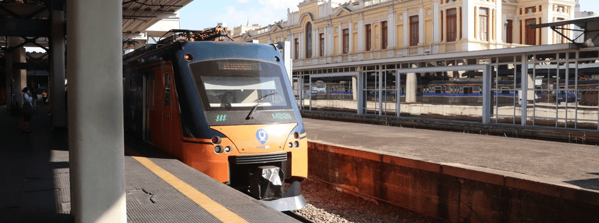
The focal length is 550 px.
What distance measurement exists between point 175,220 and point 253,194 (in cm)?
297

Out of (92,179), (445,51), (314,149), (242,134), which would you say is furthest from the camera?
(445,51)

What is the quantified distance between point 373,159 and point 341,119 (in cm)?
1755

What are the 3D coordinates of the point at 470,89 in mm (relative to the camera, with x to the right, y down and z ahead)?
(6764, -869, 21562)

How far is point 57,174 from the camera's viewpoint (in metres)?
7.45

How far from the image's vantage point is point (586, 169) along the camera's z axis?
31.5ft

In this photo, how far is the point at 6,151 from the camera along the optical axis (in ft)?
34.2

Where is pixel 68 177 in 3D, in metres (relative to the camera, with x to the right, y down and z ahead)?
(-3.06, 0.87, 7.21)

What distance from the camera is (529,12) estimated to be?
35.4 m

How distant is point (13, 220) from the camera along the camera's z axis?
495 centimetres

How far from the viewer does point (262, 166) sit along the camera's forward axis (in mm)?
8117

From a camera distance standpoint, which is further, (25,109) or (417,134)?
(417,134)

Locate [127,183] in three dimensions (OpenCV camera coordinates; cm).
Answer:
(-214, 89, 681)

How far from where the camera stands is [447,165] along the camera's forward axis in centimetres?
938

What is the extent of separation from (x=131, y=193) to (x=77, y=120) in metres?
2.33

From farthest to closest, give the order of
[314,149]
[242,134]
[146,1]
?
1. [146,1]
2. [314,149]
3. [242,134]

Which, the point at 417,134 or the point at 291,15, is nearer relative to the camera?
the point at 417,134

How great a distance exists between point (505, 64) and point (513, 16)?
17705 mm

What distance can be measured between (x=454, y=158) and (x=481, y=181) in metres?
2.36

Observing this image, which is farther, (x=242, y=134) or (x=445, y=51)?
(x=445, y=51)

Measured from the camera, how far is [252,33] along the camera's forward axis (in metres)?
52.9

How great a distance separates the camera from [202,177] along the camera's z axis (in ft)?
24.0

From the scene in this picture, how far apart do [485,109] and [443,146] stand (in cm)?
841
